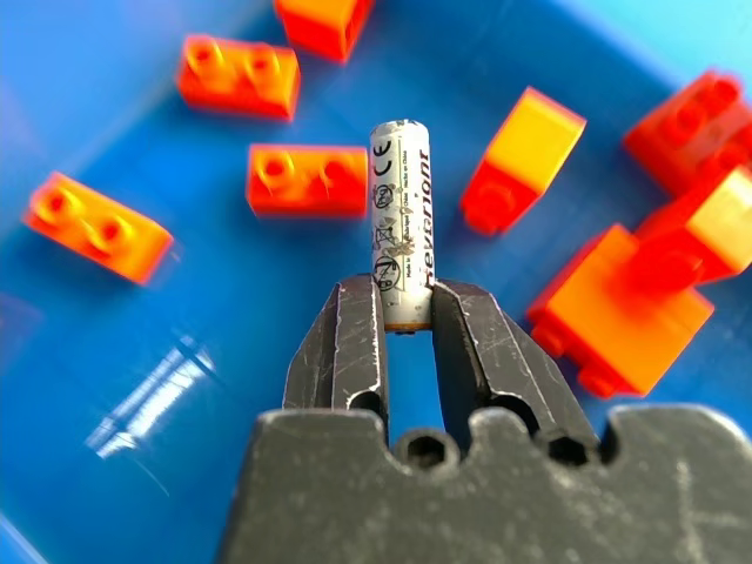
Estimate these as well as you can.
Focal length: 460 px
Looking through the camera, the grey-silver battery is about 10 cm away.
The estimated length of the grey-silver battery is 5 cm.
